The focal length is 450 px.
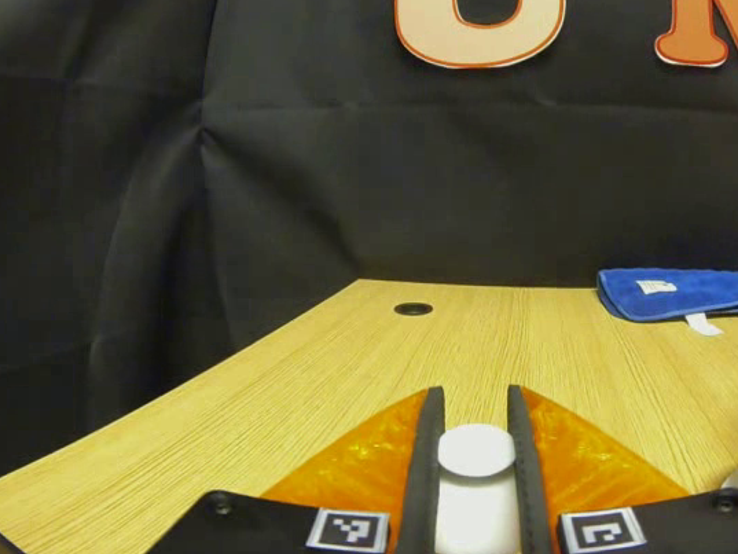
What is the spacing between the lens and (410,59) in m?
0.625

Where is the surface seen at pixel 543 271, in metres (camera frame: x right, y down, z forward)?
(0.294, -0.005, 0.705)

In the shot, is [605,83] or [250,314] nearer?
[605,83]

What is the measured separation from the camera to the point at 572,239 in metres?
0.661

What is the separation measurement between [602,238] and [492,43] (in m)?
0.406

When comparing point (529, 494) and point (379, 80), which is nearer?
point (529, 494)

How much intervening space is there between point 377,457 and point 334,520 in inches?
1.40

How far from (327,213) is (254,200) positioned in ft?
0.434

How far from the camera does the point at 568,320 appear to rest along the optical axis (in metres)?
0.569

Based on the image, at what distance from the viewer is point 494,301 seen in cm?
67.6

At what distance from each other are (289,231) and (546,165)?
17.95 inches

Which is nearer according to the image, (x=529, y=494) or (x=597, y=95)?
(x=529, y=494)

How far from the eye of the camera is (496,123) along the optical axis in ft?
2.050

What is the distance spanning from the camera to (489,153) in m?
0.649

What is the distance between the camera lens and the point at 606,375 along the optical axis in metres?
0.394

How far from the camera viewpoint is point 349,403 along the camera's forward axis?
15.08 inches

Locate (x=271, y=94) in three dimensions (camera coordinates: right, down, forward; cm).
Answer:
(-17.8, -33.5, 66.9)

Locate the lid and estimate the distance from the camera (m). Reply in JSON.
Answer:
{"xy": [476, 462], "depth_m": 0.110}
